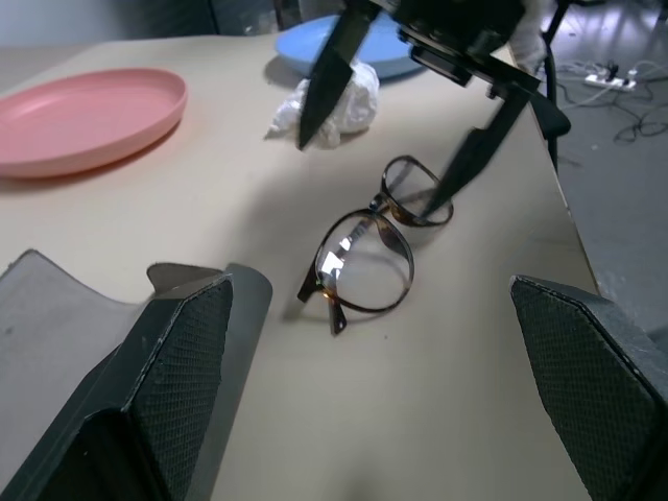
[INFO] z offset the spot at (537, 352) from the spot at (645, 384) (inches): 1.3
[INFO] distance from camera to the spot at (41, 396) (inches): 6.8
[INFO] the spot at (324, 75) range from camera (inches): 8.3
[INFO] the spot at (459, 307) depth (inches): 7.5
[INFO] camera range to the spot at (303, 272) (inches): 8.5
[INFO] depth at the spot at (377, 303) (inches): 7.7
